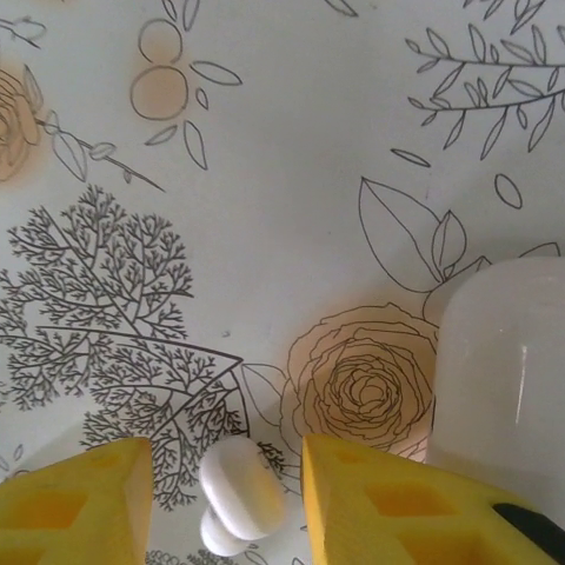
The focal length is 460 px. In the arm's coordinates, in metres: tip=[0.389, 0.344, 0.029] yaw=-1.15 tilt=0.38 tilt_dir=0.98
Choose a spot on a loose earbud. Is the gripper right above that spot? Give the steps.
Loose earbud: at (241, 485)
Going straight down, the gripper lands at: (235, 436)
Error right in the picture: about 0.003 m
Error up in the picture: about -0.009 m
Picture right, in the arm's axes = (cos(yaw), sin(yaw)) = (cos(-1.15), sin(-1.15)) = (0.408, -0.913)
Picture up, in the arm's axes = (-sin(yaw), cos(yaw)) = (0.913, 0.408)
Move = error right * picture right + error up * picture up = 0.003 * (0.408, -0.913) + (-0.009) * (0.913, 0.408) = (-0.007, -0.006) m
New position = tip + move = (0.389, 0.344) + (-0.007, -0.006) = (0.382, 0.338) m
Distance to move = sqrt((-0.007)^2 + (-0.006)^2) = 0.009 m
Lined up (within 0.02 m)? 0.009 < 0.02, so yes
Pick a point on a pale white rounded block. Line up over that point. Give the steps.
Pale white rounded block: at (518, 389)
Going straight down, the gripper lands at: (235, 436)
Error right in the picture: about 0.055 m
Error up in the picture: about 0.015 m
Picture right, in the arm's axes = (cos(yaw), sin(yaw)) = (cos(-1.15), sin(-1.15)) = (0.408, -0.913)
Picture up, in the arm's axes = (-sin(yaw), cos(yaw)) = (0.913, 0.408)
Move = error right * picture right + error up * picture up = 0.055 * (0.408, -0.913) + 0.015 * (0.913, 0.408) = (0.036, -0.044) m
New position = tip + move = (0.389, 0.344) + (0.036, -0.044) = (0.425, 0.300) m
Distance to move = sqrt(0.036^2 + (-0.044)^2) = 0.057 m
Lined up before the move (within 0.02 m)? 0.057 >= 0.02, so no
